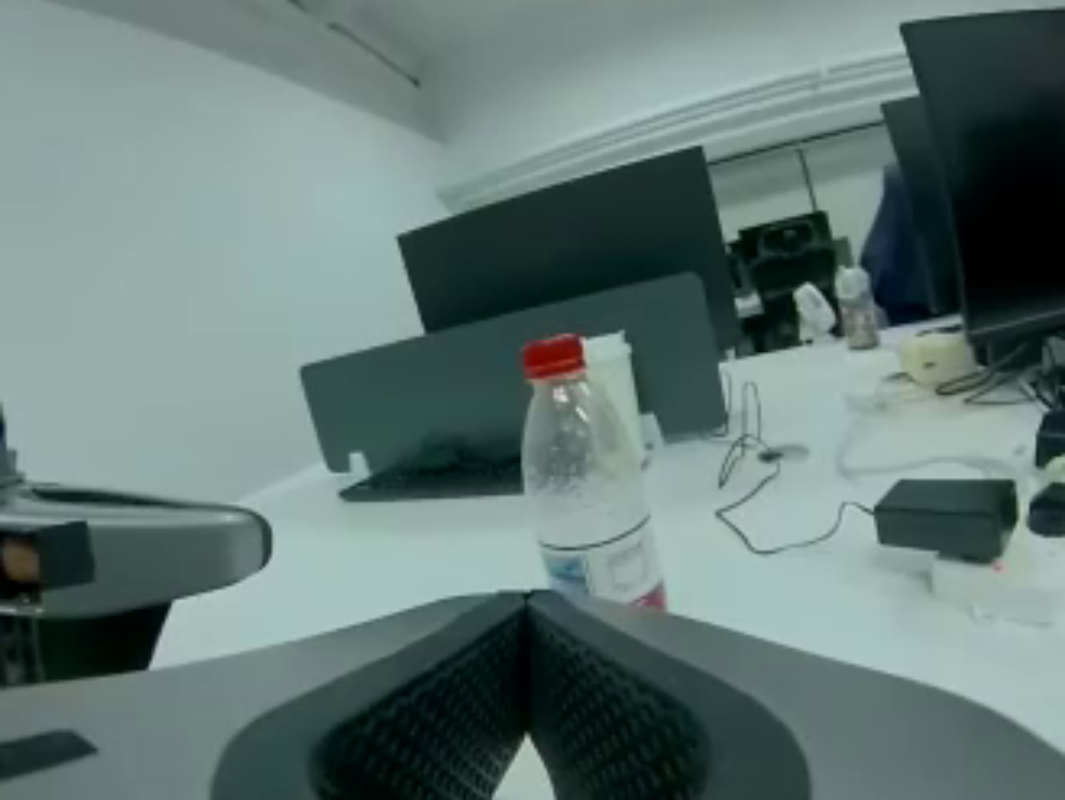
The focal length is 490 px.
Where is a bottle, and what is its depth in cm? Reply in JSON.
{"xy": [590, 468], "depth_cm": 23.4}
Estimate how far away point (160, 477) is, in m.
1.321
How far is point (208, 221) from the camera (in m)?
1.690
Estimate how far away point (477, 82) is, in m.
3.333
